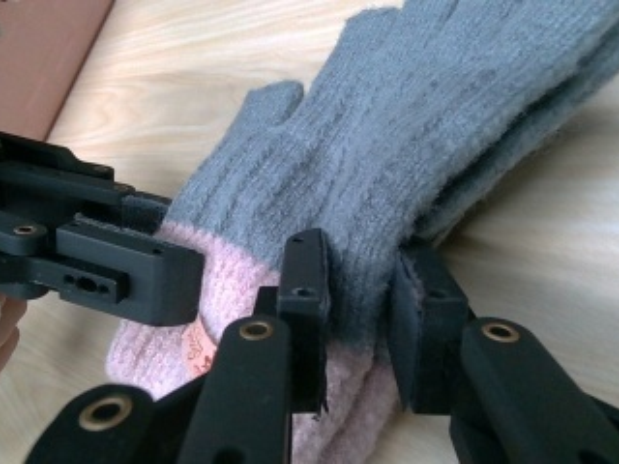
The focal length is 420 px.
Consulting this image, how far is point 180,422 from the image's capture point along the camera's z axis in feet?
0.202

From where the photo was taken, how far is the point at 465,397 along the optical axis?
67 mm

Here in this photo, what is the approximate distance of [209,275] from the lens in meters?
0.110

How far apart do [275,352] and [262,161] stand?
69mm

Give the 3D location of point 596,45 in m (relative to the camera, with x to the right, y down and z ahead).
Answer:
(0.060, -0.039, 0.087)

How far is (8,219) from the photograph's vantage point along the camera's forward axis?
0.389 feet

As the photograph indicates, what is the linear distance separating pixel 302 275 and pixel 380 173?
31 millimetres

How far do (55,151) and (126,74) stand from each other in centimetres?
15.8

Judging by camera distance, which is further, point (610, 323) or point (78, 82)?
point (78, 82)

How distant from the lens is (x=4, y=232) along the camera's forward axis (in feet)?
0.369

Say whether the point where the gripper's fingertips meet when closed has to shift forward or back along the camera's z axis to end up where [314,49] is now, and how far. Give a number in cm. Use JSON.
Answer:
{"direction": "forward", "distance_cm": 8.0}

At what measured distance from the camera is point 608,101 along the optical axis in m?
0.114

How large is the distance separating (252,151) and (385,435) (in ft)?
0.276

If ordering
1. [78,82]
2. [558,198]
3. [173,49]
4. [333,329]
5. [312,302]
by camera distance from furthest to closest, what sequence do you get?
[78,82] → [173,49] → [558,198] → [333,329] → [312,302]

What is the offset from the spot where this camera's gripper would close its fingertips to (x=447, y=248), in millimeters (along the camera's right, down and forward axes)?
(29, -2, 2)

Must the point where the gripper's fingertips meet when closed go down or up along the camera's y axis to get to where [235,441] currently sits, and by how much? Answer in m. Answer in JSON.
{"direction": "down", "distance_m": 0.016}

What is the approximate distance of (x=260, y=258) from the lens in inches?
4.09

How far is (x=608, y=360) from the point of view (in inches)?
3.72

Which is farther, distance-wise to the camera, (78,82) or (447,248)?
(78,82)

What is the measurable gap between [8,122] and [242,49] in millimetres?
214

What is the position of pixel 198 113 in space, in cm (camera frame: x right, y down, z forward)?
(-6.1, -6.5, 22.9)

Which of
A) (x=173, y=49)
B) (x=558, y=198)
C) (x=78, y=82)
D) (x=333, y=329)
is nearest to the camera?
(x=333, y=329)

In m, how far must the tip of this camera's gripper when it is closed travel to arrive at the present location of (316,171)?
0.024

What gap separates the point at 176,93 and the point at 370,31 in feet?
0.502

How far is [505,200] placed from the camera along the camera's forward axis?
120 millimetres

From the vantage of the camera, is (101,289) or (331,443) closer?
(331,443)

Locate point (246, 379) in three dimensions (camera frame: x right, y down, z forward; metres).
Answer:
(-0.008, 0.020, 0.056)
